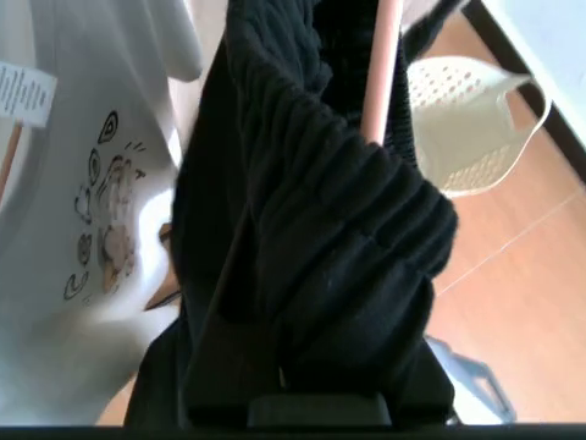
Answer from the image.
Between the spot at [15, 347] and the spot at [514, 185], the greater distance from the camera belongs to the spot at [514, 185].
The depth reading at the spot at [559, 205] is 5.0 ft.
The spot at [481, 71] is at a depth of 3.5 ft.
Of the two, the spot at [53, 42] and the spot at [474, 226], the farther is the spot at [474, 226].
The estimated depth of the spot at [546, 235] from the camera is 4.9 ft.
